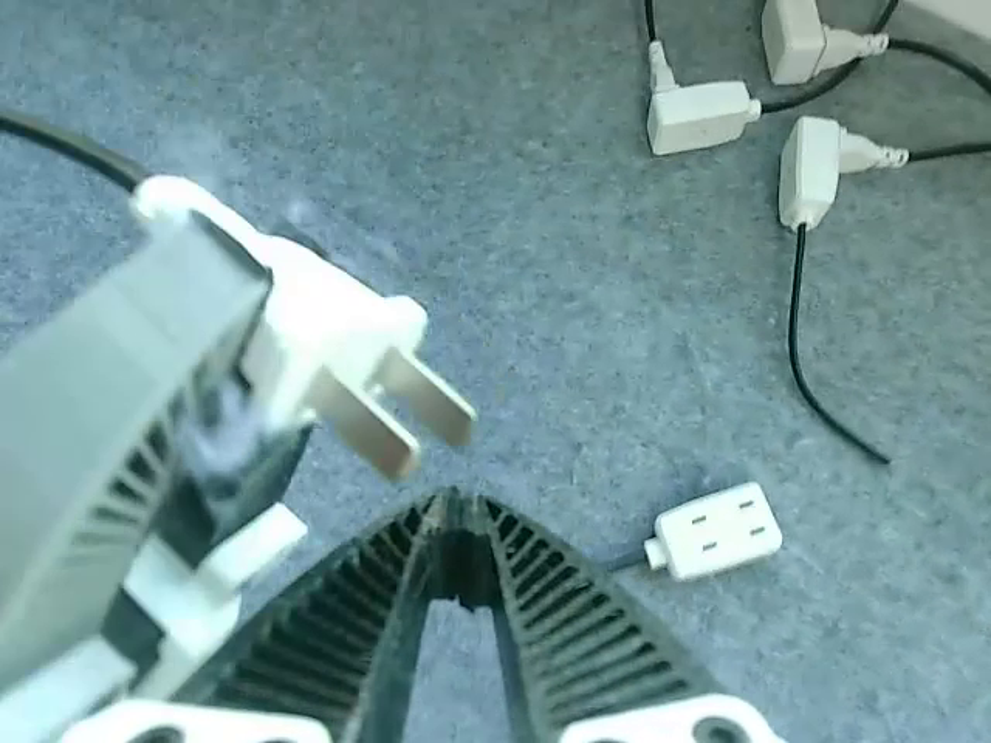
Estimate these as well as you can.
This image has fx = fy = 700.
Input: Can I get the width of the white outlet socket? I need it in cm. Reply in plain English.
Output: Maybe 3.2 centimetres.
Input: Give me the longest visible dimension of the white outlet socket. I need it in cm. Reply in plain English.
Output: Around 5.8 centimetres long.
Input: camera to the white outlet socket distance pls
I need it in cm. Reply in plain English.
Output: I'd estimate 30.6 centimetres.
